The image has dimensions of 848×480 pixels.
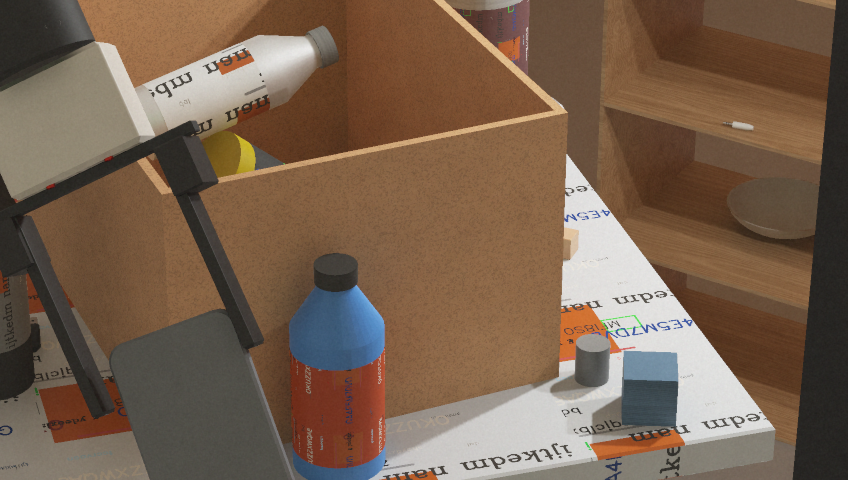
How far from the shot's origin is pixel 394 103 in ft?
6.707

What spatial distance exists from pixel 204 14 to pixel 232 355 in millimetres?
822

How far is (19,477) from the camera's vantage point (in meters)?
1.748

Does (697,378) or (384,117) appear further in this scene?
(384,117)

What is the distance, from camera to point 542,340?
1840 mm

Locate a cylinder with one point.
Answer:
(592, 360)

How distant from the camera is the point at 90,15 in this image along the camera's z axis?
6.590 ft

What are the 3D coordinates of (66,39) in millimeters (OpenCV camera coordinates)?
(-181, -101, 1262)

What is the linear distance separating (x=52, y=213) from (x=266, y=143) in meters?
0.244

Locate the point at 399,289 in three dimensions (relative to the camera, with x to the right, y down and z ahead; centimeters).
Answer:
(-1.7, 3.5, 176.5)

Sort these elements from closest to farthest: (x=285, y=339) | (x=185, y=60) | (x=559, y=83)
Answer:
(x=285, y=339) → (x=185, y=60) → (x=559, y=83)

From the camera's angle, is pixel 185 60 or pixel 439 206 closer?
pixel 439 206

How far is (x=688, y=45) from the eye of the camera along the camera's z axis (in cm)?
354.5

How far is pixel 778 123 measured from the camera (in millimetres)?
3332

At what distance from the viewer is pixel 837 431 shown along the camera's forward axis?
7.959 ft

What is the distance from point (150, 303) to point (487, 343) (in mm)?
254

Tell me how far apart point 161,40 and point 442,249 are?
0.400 metres

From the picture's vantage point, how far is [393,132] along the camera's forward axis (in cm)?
206.0
